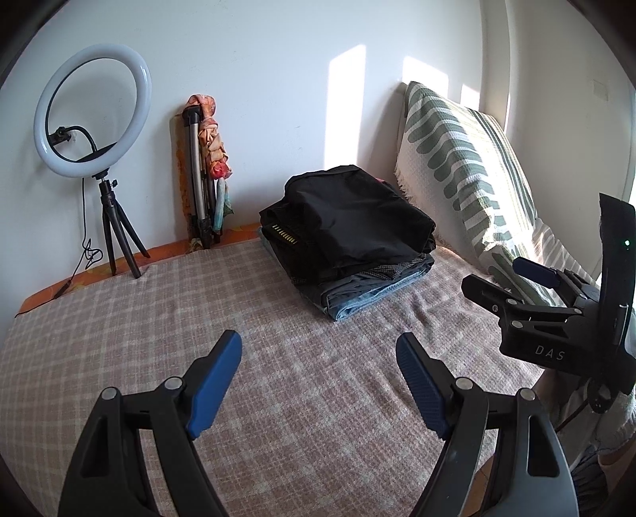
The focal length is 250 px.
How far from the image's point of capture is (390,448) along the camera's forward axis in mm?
198

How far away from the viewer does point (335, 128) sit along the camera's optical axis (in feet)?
1.830

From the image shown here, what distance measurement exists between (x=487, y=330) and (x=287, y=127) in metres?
0.593

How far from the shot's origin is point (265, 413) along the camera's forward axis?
0.230 meters

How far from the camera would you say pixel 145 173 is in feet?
1.336

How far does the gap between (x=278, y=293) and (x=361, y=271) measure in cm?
14.3

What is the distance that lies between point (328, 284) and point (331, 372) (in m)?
0.117

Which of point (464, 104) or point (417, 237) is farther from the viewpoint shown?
point (464, 104)

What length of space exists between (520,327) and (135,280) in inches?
21.98

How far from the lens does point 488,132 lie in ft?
2.023

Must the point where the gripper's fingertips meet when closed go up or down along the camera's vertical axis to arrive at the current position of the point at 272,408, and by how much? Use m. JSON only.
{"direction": "down", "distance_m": 0.125}

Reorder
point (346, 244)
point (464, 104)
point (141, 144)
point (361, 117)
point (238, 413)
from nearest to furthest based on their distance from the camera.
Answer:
point (238, 413), point (346, 244), point (141, 144), point (361, 117), point (464, 104)

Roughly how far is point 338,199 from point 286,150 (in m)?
0.233

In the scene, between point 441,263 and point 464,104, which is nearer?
point 441,263

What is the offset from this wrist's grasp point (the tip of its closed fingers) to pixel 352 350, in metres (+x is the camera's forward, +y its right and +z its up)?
(0.179, 0.049, -0.078)

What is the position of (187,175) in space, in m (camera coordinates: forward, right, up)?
(0.435, -0.268, 0.189)

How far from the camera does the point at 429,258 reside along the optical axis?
398 mm

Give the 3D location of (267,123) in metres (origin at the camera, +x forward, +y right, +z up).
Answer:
(0.480, -0.110, 0.325)

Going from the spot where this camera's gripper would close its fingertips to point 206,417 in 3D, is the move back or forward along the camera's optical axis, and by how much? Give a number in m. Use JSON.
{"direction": "back", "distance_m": 0.064}

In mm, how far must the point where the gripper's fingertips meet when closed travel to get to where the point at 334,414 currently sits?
168

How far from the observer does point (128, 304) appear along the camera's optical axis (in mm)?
341

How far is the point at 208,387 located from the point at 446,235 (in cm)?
63.7

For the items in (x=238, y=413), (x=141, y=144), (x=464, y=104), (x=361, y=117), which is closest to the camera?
(x=238, y=413)

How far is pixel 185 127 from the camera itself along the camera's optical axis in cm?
38.0

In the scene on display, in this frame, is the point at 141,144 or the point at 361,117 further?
the point at 361,117

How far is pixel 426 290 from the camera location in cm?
41.5

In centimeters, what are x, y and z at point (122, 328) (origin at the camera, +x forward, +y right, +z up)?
(29.7, -31.8, -10.3)
